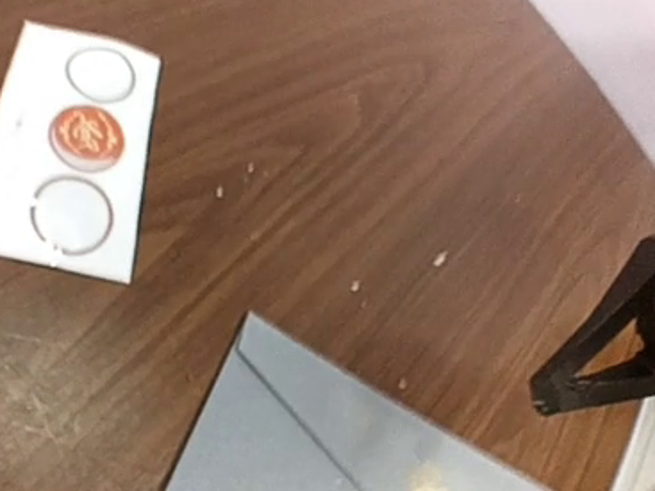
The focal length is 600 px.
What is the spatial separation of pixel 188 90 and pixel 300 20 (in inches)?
3.97

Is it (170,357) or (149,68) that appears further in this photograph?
(149,68)

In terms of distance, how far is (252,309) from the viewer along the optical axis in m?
0.243

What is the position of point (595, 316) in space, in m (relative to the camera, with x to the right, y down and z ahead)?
(0.098, 0.026, 0.204)

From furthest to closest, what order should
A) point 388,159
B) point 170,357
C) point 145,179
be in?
point 388,159 > point 145,179 > point 170,357

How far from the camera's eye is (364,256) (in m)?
0.289

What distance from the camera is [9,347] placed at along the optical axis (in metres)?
0.185

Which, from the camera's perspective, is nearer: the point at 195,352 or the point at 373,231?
the point at 195,352

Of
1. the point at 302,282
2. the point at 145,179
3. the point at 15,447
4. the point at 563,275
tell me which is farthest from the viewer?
the point at 563,275

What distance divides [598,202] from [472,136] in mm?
144

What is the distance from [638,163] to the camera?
534 mm

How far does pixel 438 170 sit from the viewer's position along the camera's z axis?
34.7 centimetres

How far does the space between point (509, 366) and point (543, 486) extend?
6.9 cm

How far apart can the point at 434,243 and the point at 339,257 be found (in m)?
0.065

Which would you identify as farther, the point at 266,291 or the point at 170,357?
the point at 266,291

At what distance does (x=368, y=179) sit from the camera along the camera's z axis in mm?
312

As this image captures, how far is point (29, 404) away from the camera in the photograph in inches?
7.14

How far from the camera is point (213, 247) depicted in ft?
0.806

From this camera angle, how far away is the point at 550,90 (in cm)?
48.3

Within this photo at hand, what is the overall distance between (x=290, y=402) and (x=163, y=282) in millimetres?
69

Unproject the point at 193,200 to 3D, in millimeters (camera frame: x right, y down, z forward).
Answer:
(-56, -19, 249)

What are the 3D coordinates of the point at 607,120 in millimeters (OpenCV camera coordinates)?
(272, -121, 533)

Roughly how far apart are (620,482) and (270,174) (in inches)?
11.30
